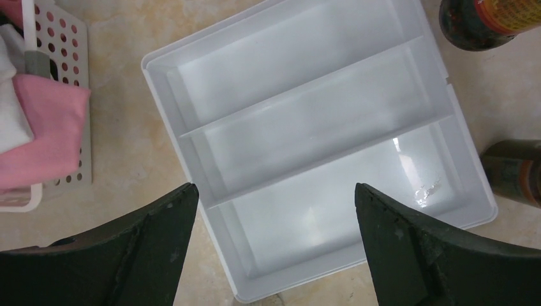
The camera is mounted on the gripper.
camera distance: pixel (222, 271) less than pixel (45, 129)? (Y/N) -> N
Does the camera see pixel (393, 17) from a shorter distance than pixel (409, 248)? (Y/N) -> N
What distance separates pixel (312, 87) from the camera? Answer in cm. No need to be exact. -> 30
Pixel (45, 129) from pixel (312, 87), distance? Answer in cm. No need to be exact. -> 25
